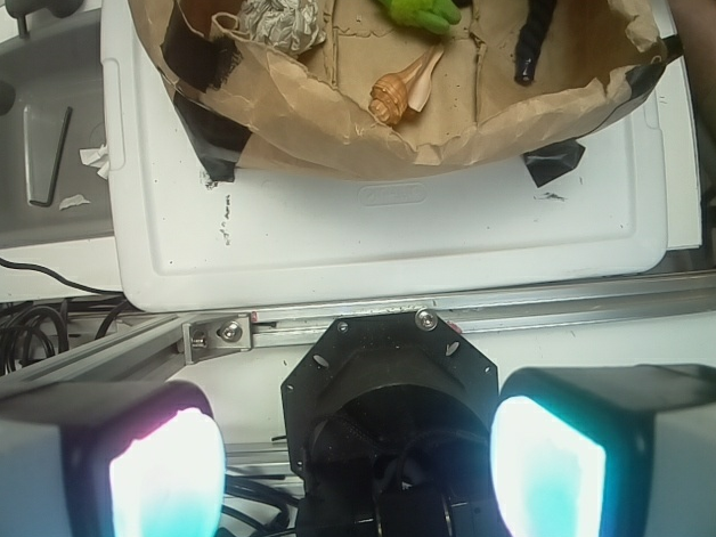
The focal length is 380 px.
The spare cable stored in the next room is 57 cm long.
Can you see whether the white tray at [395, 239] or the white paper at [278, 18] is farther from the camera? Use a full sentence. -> Between the white tray at [395, 239] and the white paper at [278, 18], the greater distance from the camera belongs to the white tray.
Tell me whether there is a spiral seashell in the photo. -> Yes, there is.
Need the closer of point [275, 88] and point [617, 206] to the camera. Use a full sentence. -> From the camera's viewpoint, the closer of point [275, 88] and point [617, 206] is point [275, 88].
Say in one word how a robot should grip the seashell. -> Gently
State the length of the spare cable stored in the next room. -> The spare cable is 57 cm long.
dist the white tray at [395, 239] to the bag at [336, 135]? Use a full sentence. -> The bag at [336, 135] lies at a distance from the white tray at [395, 239] of about 14.4 centimeters.
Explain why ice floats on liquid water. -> Ice floats because it is less dense than liquid water.
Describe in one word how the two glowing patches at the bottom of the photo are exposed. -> Overexposed
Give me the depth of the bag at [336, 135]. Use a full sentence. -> The range from the camera to the bag at [336, 135] is 15.3 centimeters.
